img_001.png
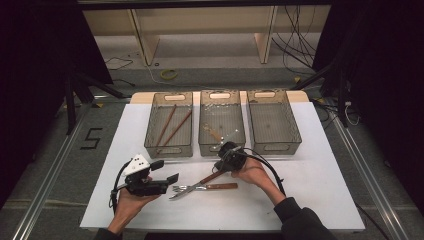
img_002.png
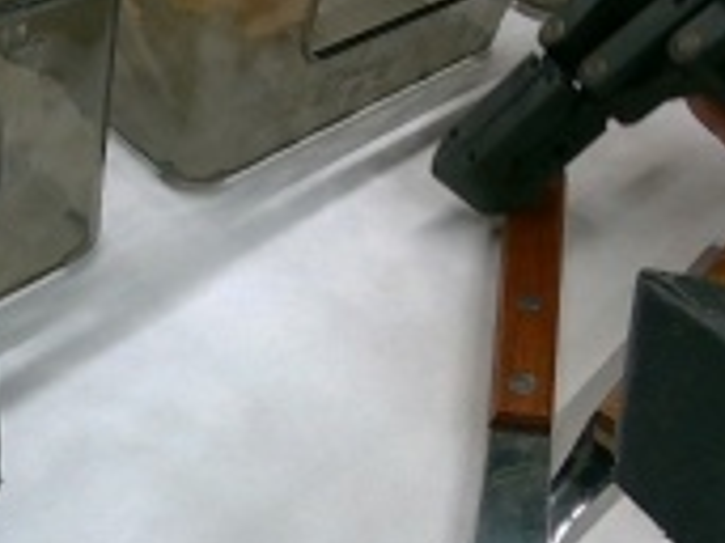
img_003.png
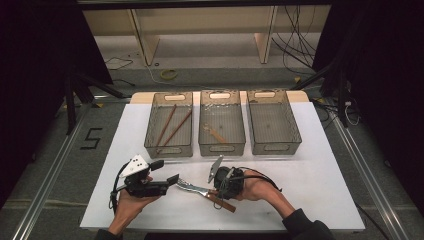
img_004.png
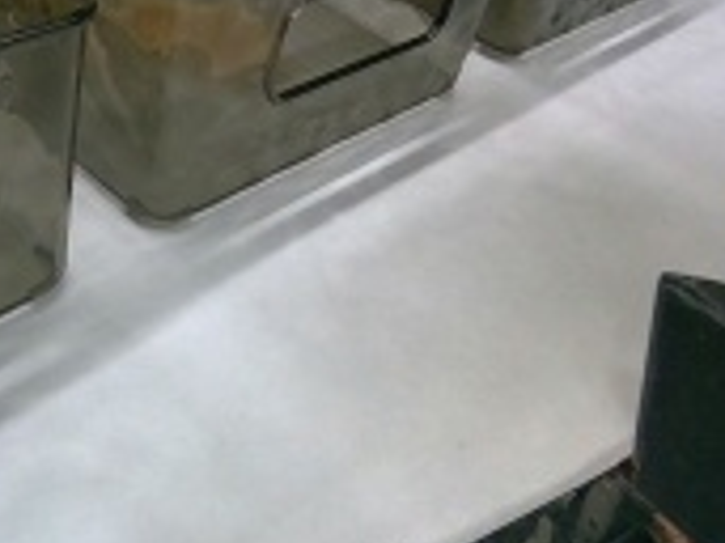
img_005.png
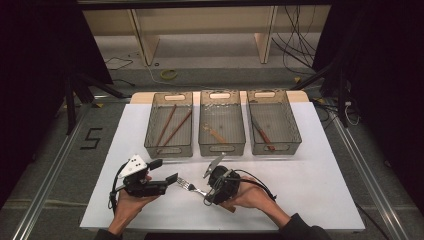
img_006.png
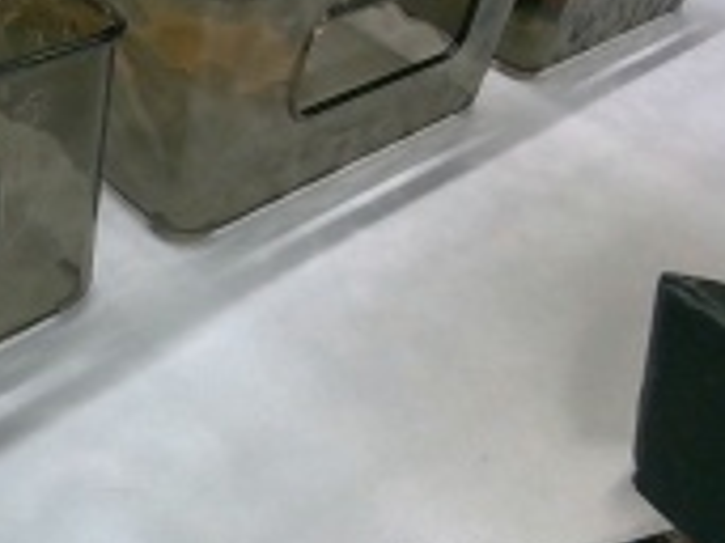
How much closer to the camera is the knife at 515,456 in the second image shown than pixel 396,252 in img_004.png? 7 centimetres
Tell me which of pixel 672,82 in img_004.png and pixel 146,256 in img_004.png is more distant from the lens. pixel 672,82 in img_004.png
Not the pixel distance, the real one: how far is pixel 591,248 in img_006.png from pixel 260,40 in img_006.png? about 13 centimetres
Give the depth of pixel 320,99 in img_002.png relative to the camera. about 26 centimetres
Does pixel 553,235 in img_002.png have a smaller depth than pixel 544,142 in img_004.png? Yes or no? yes
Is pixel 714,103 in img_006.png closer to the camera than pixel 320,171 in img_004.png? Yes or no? no
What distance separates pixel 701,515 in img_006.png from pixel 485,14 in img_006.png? about 24 centimetres
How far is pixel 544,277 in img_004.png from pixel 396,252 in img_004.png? about 4 centimetres
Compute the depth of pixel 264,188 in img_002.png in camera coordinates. about 25 centimetres
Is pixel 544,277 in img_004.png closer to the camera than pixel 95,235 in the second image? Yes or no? no
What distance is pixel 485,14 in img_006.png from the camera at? about 31 centimetres
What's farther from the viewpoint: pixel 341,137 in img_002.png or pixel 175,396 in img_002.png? pixel 341,137 in img_002.png
